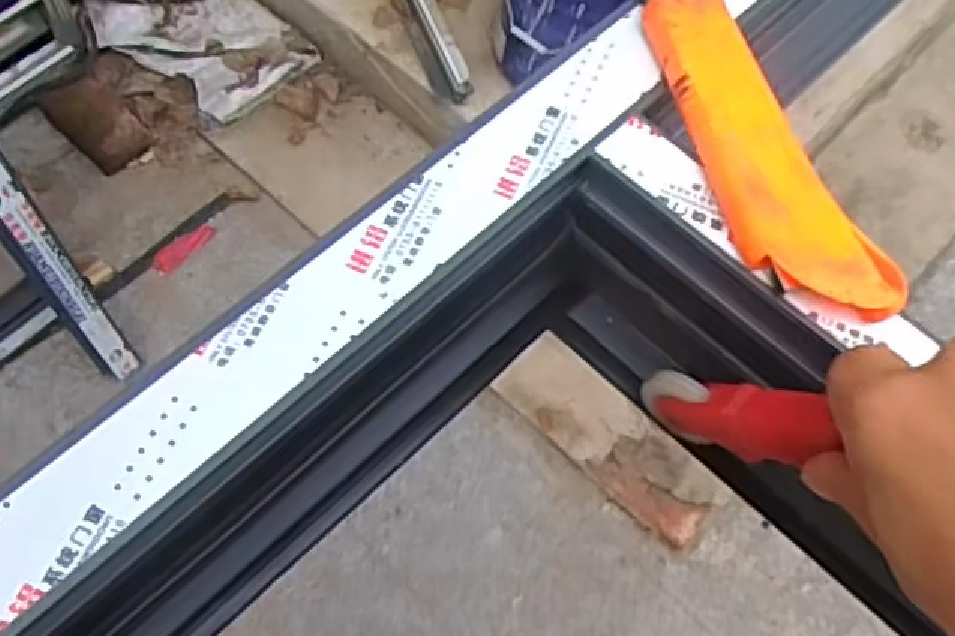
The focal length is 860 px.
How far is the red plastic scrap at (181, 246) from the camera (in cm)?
163.1
